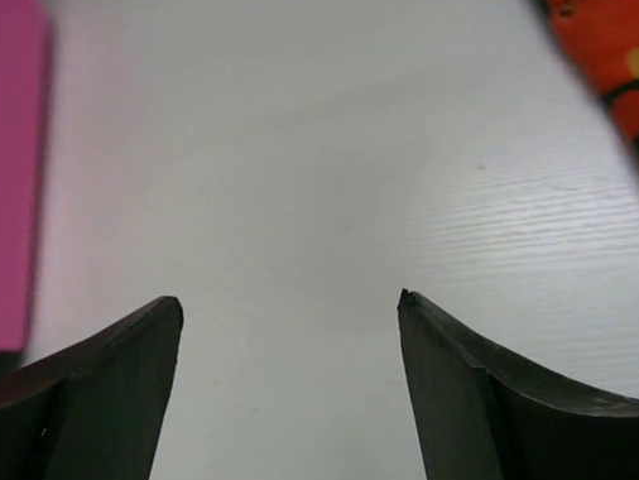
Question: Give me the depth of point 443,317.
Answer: 122 mm

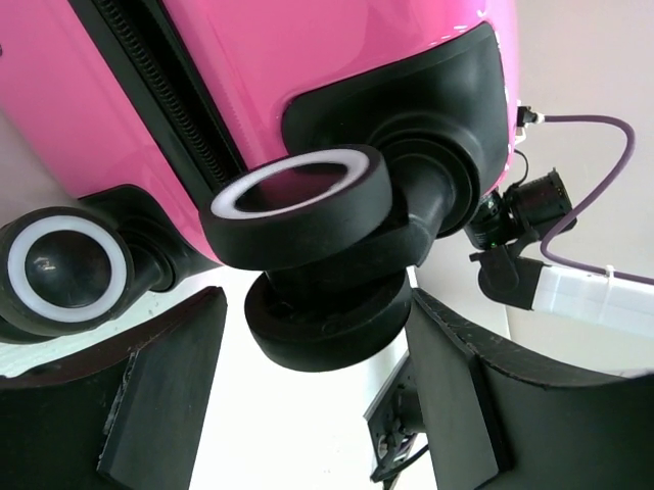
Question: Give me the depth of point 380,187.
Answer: 102 mm

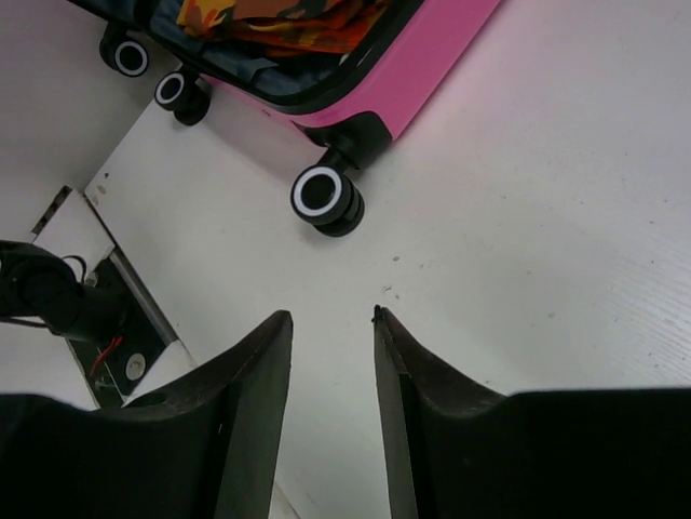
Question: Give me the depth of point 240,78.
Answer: 374 mm

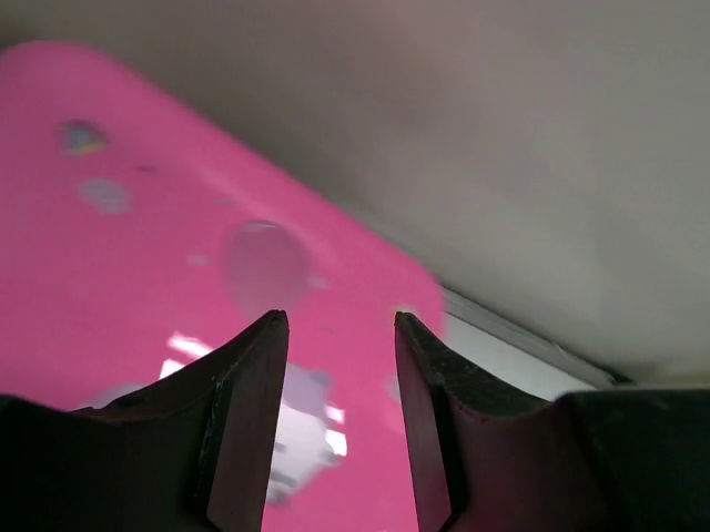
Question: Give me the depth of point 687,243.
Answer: 478 mm

